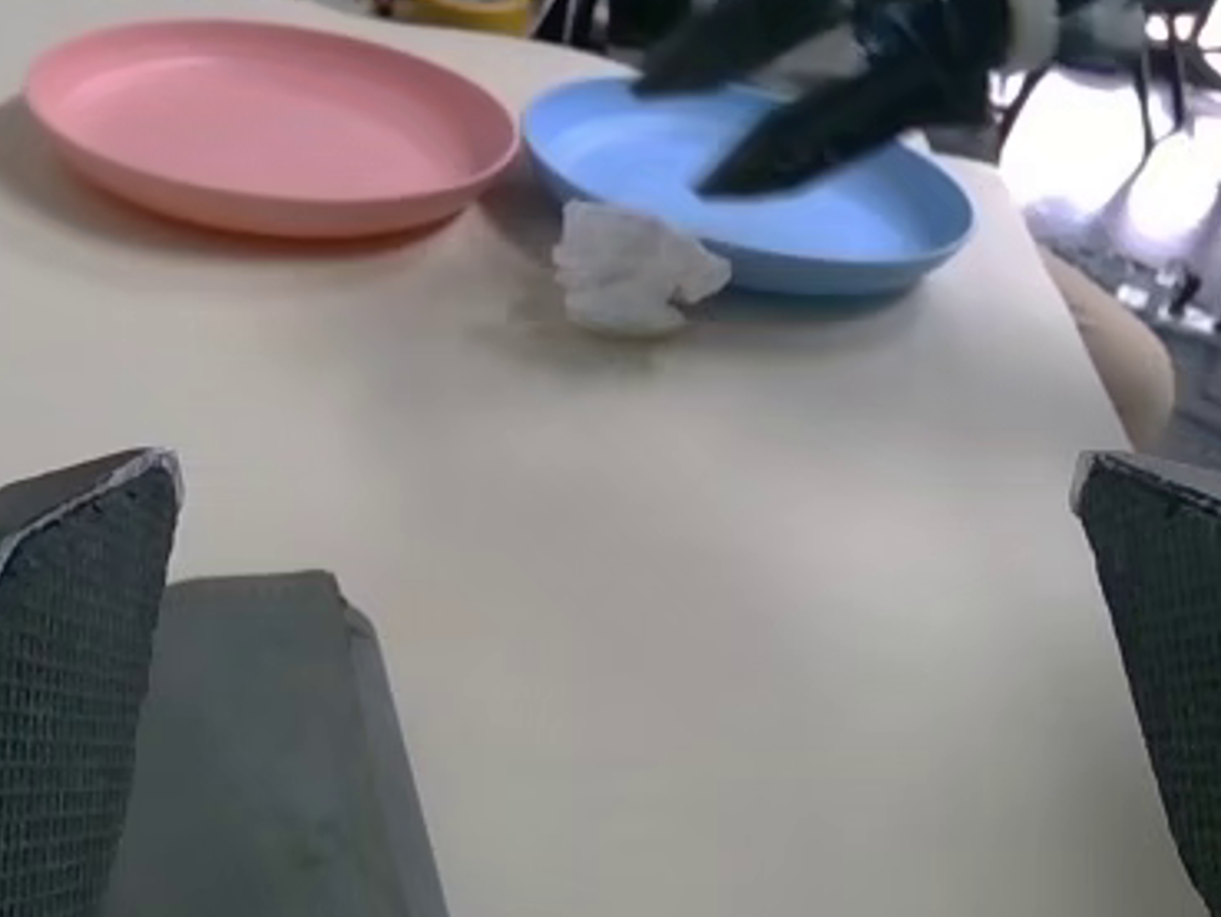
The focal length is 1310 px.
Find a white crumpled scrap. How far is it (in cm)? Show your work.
Position in the image: (633, 269)
Opposite edges: (555, 256), (712, 296)
Span in the image = √((712 − 555)² + (296 − 256)²) = 162 px
Physical span ≈ 5.6 cm
Distance = focal length × physical span ÷ span in the image = 1310 × 5.6 ÷ 162 = 45.3 cm
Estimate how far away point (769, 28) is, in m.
0.406
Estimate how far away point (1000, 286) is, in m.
0.545
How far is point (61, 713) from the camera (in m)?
0.077
